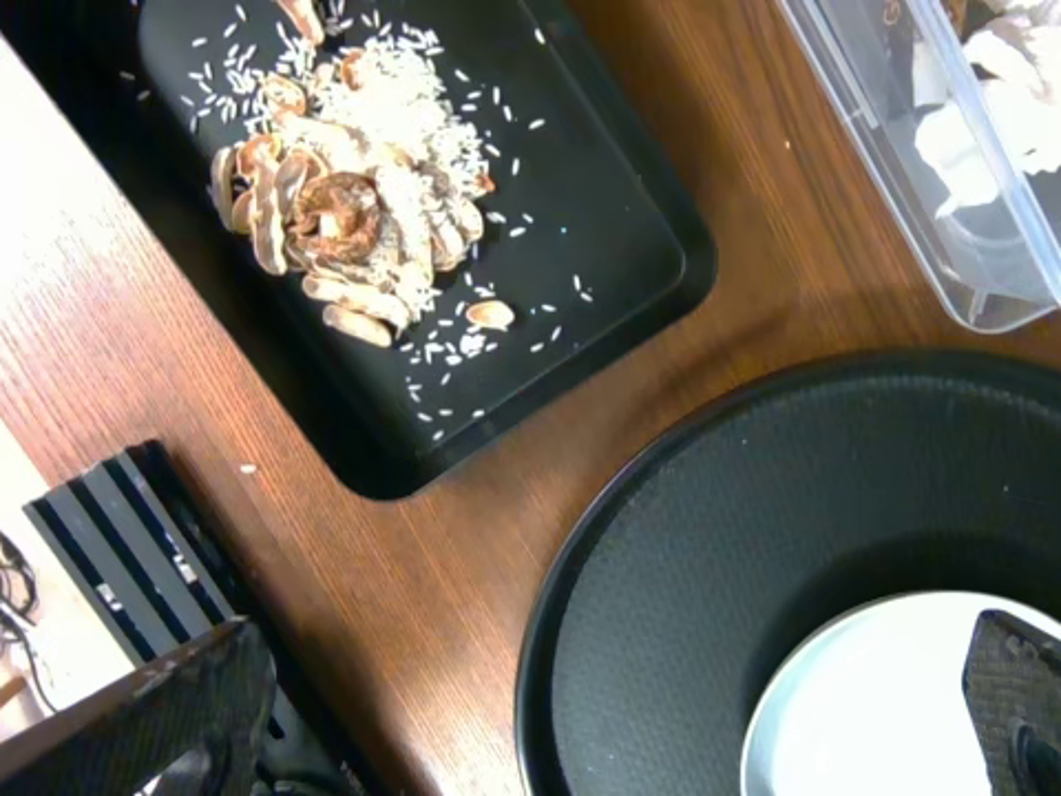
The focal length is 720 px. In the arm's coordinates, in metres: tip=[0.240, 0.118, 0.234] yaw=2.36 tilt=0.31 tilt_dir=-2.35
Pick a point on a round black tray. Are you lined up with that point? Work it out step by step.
Round black tray: pixel (891, 474)
Spot straight below the gripper: (623, 394)
Error right in the image ≈ 0.128 m
Error up in the image ≈ -0.037 m
Image right, in the arm's axes = (cos(yaw), sin(yaw)) = (cos(2.36), sin(2.36)) = (-0.710, 0.704)
Image up, in the arm's axes = (-sin(yaw), cos(yaw)) = (-0.704, -0.710)
Move = error right × image right + error up × image up = 0.128 × (-0.710, 0.704) + (-0.037) × (-0.704, -0.710) = (-0.065, 0.116) m
Target = tip + move = (0.240, 0.118) + (-0.065, 0.116) = (0.175, 0.234) m
Length of the move = √((-0.065)² + 0.116²) = 0.133 m
Lined up (within 0.02 m)? 0.133 ≥ 0.02, so no
